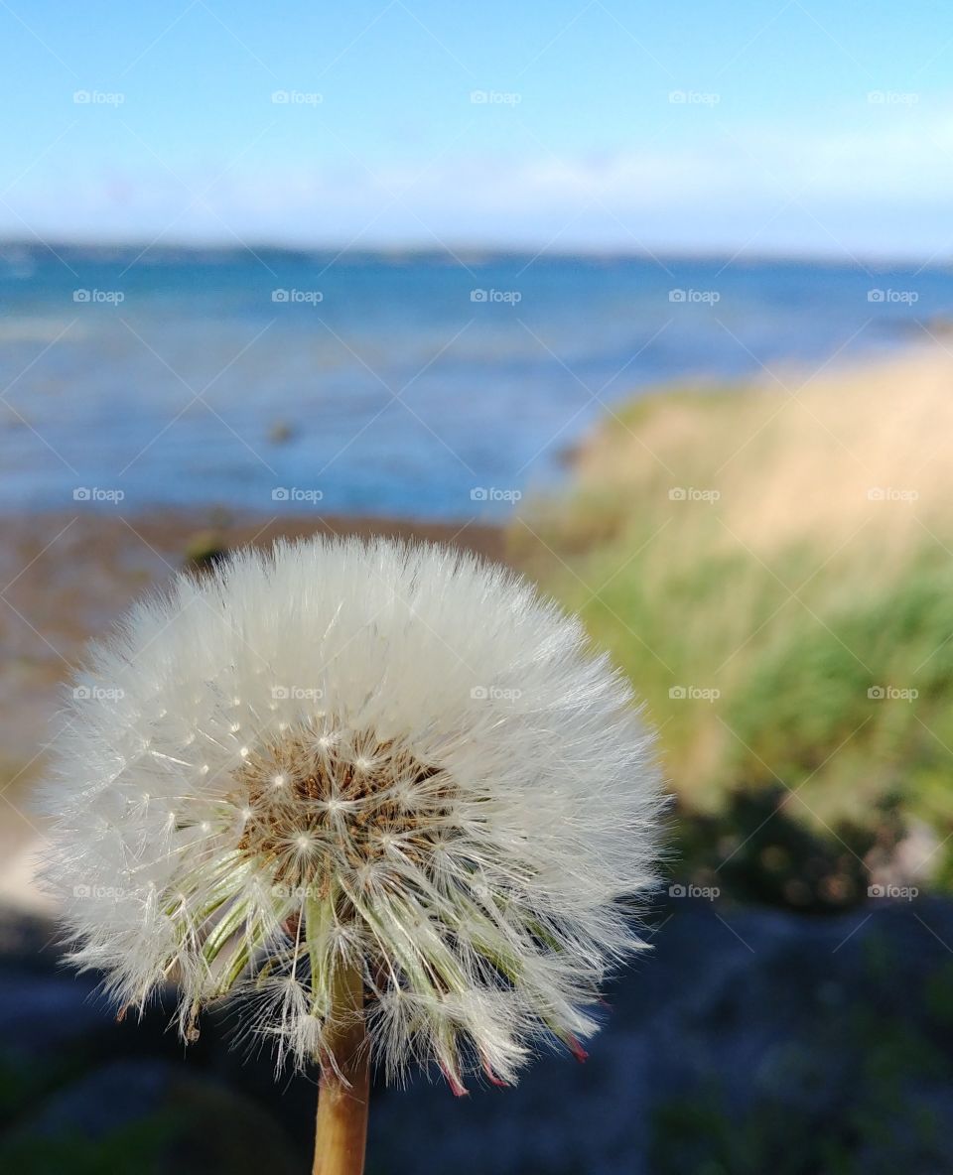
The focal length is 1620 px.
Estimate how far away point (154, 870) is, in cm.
12.9
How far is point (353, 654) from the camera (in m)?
0.125
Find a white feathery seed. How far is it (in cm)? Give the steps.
Pixel: (359, 808)
Edges: (59, 751), (656, 859)
Apparent size = √((656 - 59)² + (859 - 751)²) = 607 px
Actual size ≈ 4.8 cm
Depth = focal length · actual size / apparent size = 1620 · 4.8 / 607 = 12.8 cm
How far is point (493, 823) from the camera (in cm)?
12.9
